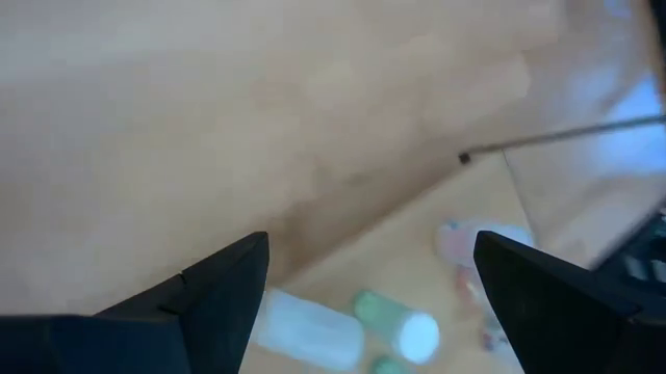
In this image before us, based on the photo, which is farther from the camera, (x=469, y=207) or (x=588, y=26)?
(x=588, y=26)

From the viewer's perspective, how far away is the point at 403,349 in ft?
0.60

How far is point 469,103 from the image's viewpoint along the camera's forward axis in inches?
13.61

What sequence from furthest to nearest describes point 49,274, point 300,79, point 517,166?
point 517,166
point 300,79
point 49,274

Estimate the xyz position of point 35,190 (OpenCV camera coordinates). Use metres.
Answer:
(-0.182, 0.000, 0.201)

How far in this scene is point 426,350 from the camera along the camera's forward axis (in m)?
0.19

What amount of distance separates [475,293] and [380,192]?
113 millimetres

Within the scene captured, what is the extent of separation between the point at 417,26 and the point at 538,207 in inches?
9.67

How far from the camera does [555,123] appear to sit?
402 millimetres

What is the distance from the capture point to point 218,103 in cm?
24.5

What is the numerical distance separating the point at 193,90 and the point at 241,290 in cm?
19.7

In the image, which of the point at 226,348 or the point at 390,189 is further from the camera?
the point at 390,189

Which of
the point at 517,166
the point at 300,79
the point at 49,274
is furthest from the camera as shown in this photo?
the point at 517,166

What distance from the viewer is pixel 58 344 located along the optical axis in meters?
0.04

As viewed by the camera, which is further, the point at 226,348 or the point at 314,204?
the point at 314,204

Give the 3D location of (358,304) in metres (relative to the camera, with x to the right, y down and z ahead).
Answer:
(0.015, 0.079, 0.233)

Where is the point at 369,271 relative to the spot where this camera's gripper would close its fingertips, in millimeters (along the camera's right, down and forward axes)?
(14, 40, 136)

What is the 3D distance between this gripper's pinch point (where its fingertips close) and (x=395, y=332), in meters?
0.10

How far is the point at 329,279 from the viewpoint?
232 millimetres

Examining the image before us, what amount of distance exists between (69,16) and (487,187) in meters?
0.33

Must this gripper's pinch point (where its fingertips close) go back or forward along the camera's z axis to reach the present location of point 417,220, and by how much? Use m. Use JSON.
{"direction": "forward", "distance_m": 0.154}

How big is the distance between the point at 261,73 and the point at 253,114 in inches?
1.32

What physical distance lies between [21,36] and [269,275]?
8.54 inches

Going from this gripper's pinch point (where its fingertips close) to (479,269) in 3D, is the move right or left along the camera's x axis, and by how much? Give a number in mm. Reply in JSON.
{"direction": "right", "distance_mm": 32}

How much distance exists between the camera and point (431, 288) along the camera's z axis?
0.881ft

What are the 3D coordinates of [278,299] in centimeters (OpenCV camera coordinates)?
(-3.4, 6.4, 19.5)

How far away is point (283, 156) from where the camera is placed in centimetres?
26.5
